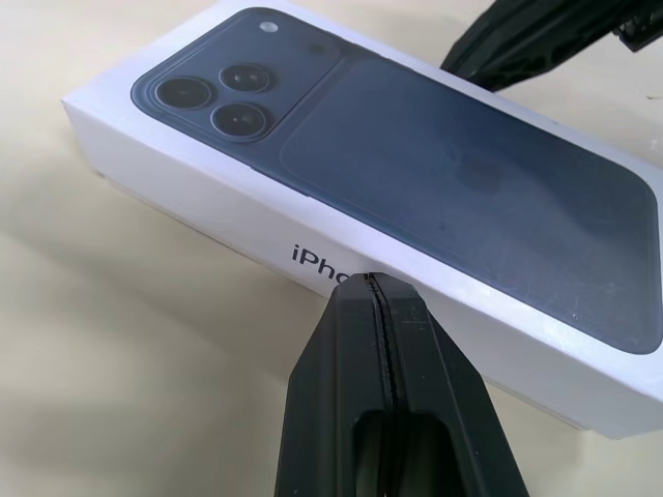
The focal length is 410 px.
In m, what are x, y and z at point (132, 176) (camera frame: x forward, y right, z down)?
(0.118, -0.058, -0.022)

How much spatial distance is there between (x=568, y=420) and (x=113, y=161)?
15.0 cm

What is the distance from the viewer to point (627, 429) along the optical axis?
0.103 meters

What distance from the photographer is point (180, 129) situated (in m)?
0.107

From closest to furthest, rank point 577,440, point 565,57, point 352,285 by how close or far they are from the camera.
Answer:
point 352,285
point 577,440
point 565,57

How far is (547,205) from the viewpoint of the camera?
115 millimetres

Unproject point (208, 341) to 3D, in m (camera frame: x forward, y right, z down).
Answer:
(0.111, -0.033, 0.025)

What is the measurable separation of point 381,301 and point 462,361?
0.019 meters

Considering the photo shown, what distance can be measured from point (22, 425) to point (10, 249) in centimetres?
5.0

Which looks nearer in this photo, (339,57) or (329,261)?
(329,261)

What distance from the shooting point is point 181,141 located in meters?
0.105

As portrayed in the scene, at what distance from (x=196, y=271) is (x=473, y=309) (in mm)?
79

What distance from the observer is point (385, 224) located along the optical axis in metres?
0.101

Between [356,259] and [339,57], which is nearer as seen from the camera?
[356,259]

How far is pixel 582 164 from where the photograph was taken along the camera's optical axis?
0.424 feet

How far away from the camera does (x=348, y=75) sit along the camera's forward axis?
0.132 metres

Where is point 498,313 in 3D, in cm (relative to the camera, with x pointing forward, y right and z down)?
(9.2, 3.8, 1.4)

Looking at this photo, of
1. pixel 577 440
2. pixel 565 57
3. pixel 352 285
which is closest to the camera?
pixel 352 285

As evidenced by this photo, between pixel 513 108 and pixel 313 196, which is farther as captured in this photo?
pixel 513 108

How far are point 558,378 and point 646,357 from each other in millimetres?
19

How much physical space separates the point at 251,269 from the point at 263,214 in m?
0.030

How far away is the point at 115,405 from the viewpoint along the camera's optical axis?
0.098 m

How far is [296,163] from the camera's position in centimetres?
10.7
